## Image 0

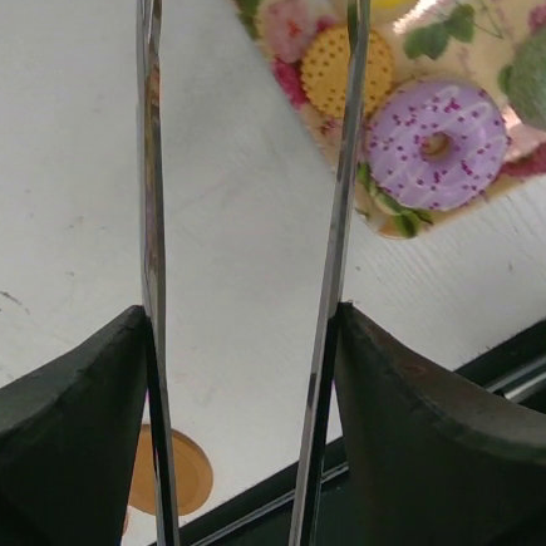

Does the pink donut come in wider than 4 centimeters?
Yes.
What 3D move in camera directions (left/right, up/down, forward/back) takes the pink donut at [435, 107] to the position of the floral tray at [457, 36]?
Right: 1.7 centimeters, then up: 4.0 centimeters, then forward: 1.5 centimeters.
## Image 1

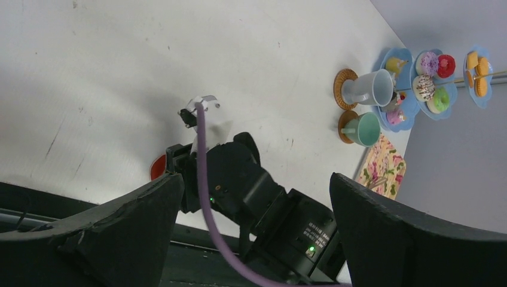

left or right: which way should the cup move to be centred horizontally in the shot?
Left.
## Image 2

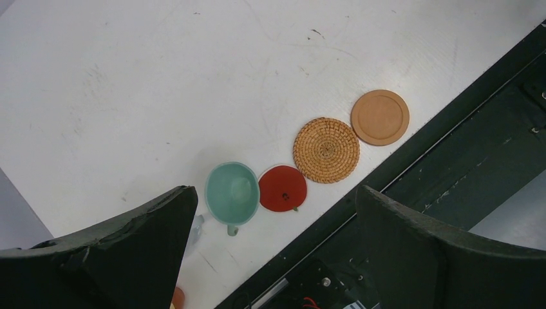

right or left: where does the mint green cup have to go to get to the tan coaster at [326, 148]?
Right.
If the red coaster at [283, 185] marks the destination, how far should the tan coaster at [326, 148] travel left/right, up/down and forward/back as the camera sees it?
Left: 7.0 centimeters, then down: 6.1 centimeters, then forward: 1.2 centimeters.
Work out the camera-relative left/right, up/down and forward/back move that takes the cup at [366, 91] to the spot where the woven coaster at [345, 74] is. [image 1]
Left: 2.1 centimeters, then up: 6.0 centimeters, then forward: 7.8 centimeters.
